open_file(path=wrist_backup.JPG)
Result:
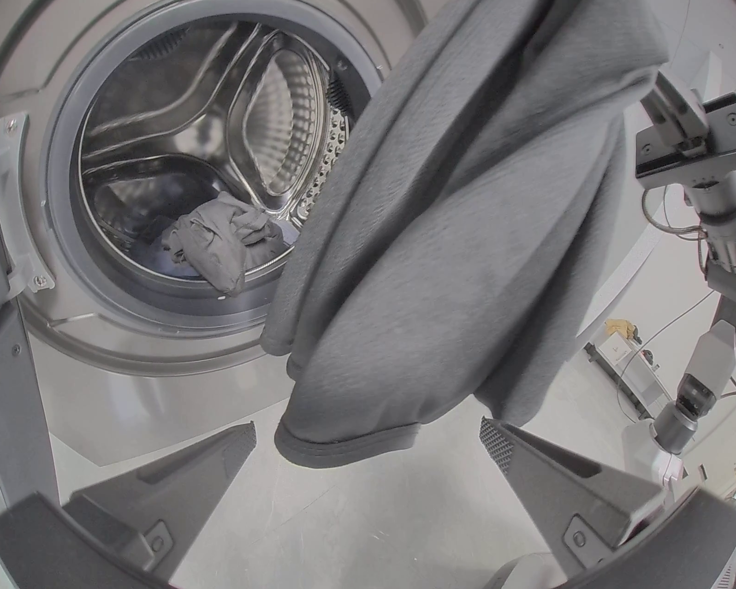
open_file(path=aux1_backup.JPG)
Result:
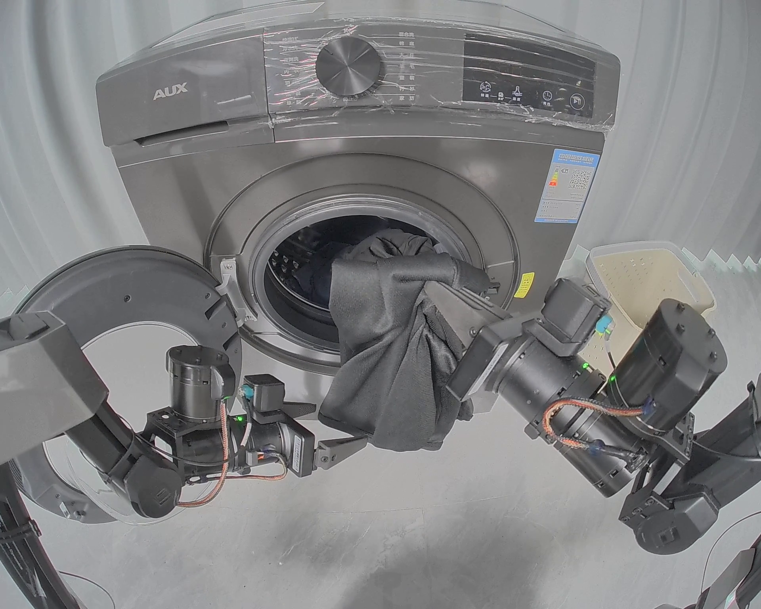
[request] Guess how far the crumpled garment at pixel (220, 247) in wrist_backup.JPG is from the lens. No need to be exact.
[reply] 265 mm
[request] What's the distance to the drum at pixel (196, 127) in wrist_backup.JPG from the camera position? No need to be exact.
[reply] 297 mm
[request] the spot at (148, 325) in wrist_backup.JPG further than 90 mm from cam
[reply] yes
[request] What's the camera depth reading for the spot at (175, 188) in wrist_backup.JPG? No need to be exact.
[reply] 350 mm
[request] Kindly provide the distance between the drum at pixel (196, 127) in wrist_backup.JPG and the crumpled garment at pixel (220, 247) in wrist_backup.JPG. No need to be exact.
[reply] 246 mm
